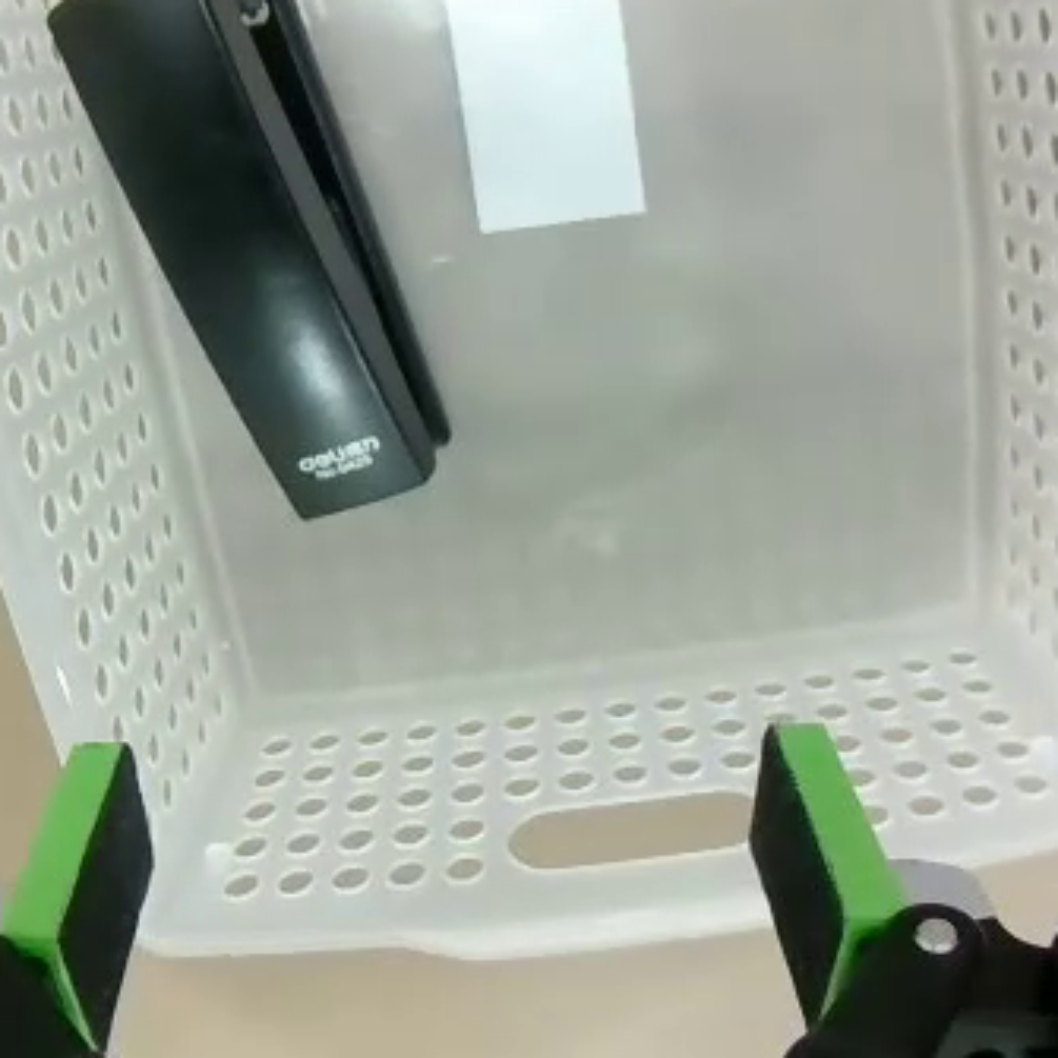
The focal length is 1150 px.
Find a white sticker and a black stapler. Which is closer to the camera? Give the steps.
White sticker: pixel (541, 52), depth ≈ 22.8 cm
Black stapler: pixel (184, 36), depth ≈ 17.7 cm
Comparison: 17.7 < 22.8
Closer to the camera: black stapler
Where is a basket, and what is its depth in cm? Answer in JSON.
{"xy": [835, 437], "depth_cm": 25.0}
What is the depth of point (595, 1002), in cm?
31.3
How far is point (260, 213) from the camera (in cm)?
19.1
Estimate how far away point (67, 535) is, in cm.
21.2
